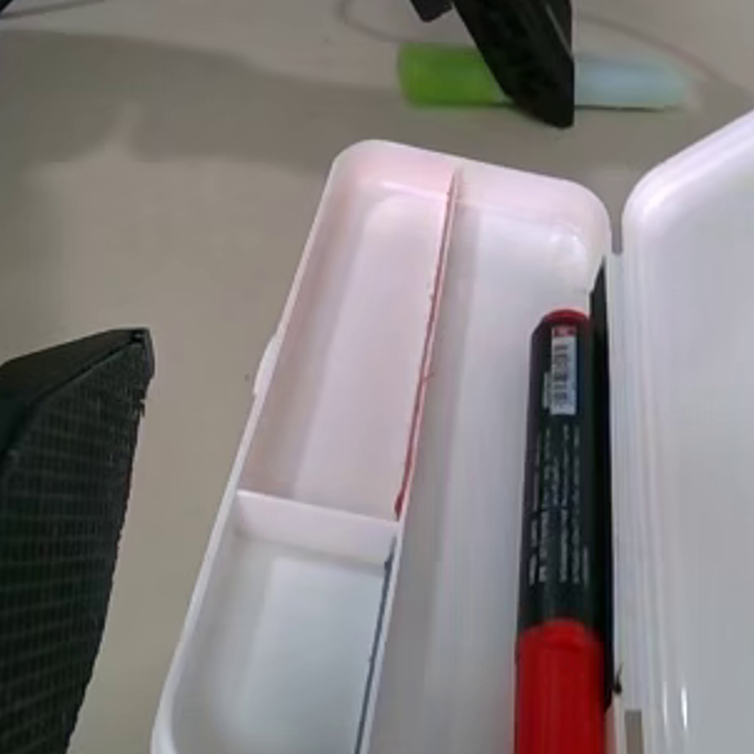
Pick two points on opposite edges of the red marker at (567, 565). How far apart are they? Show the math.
Real span ≈ 1.8 cm
Edge pixels: (523, 565), (597, 565)
Apparent span = 597 - 523 = 74 px
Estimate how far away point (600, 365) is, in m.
0.285
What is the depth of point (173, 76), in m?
0.377
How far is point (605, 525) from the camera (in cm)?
24.7
